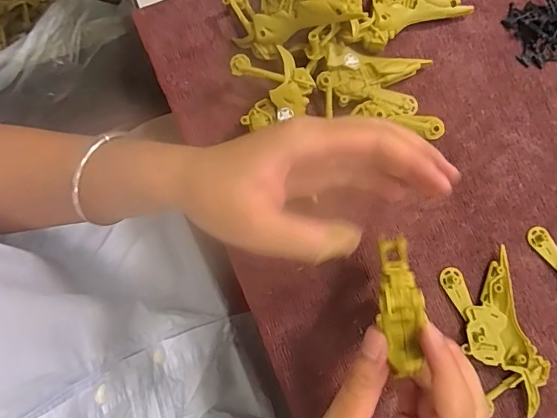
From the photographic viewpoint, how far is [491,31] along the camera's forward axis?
0.341 m

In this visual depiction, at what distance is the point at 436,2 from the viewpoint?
1.066 feet

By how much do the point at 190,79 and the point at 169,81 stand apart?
0.052ft

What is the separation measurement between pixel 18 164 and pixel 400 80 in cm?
26.1

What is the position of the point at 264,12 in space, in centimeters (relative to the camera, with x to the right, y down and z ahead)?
(-1.0, -14.0, 31.5)

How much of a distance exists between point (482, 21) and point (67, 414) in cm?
38.0

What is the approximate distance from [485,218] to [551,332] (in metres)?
0.089

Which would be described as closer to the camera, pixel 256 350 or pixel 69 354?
pixel 69 354

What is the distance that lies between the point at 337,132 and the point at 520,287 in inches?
7.92

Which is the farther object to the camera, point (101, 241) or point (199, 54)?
point (101, 241)

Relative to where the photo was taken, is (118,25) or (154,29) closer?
(154,29)

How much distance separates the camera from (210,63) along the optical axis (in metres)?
0.337

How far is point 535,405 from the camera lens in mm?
293

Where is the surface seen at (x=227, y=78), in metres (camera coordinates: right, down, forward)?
(-0.038, -0.098, 0.338)

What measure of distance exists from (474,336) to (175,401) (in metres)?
0.229

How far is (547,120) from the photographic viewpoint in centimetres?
33.1

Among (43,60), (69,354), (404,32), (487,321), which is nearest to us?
(69,354)

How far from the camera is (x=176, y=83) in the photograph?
13.25 inches

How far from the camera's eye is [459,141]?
0.329 meters

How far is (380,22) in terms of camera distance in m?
0.319

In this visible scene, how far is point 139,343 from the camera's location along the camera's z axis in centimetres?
35.0

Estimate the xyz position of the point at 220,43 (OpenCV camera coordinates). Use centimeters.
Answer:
(-4.3, -12.6, 34.2)

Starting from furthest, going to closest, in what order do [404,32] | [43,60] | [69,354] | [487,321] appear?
1. [43,60]
2. [404,32]
3. [487,321]
4. [69,354]
